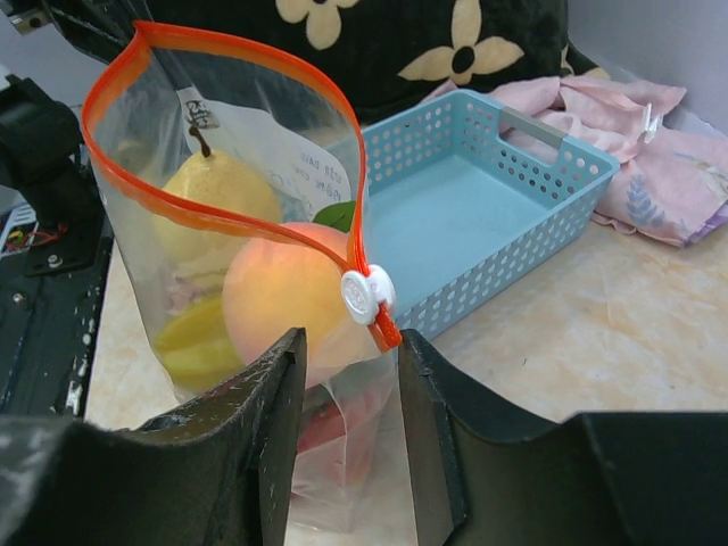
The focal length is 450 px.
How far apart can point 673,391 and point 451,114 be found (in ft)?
1.179

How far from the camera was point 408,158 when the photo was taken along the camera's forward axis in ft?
1.707

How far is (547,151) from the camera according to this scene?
1.537 feet

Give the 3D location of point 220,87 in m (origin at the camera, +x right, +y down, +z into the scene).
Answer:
(-0.077, -0.101, 0.236)

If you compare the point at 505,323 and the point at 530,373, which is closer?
the point at 530,373

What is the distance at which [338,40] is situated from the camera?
0.527 metres

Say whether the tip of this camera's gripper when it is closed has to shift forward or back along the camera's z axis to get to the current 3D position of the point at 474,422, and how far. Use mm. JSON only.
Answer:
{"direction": "back", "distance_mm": 76}

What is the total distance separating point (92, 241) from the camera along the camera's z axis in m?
0.494

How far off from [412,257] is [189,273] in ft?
0.895

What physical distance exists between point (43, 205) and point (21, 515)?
56.9cm

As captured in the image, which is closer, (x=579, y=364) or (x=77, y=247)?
(x=579, y=364)

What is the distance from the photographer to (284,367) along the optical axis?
0.361ft

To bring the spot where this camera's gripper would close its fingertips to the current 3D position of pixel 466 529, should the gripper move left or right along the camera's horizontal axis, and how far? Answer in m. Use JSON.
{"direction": "right", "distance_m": 0.020}

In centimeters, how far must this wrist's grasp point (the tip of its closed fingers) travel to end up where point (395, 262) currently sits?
30.3

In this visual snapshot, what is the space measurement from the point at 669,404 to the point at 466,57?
1.501ft

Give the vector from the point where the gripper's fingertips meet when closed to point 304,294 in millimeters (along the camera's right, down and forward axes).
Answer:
(-20, -13, 28)

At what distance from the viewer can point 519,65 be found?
58.8cm

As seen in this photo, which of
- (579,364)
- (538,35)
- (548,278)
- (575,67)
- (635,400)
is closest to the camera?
(635,400)

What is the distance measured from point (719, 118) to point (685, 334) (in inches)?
13.79

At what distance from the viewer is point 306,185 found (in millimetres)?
247

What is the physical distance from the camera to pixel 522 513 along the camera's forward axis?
0.050m

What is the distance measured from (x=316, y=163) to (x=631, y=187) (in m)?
0.351

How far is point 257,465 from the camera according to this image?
7.6 cm

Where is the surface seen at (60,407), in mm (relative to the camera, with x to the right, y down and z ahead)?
(-252, 109, 366)

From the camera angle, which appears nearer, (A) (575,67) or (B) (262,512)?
(B) (262,512)

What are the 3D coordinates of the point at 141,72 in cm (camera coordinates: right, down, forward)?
(-10.5, -9.6, 20.8)

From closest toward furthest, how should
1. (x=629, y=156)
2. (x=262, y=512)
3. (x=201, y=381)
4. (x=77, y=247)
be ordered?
(x=262, y=512) → (x=201, y=381) → (x=629, y=156) → (x=77, y=247)
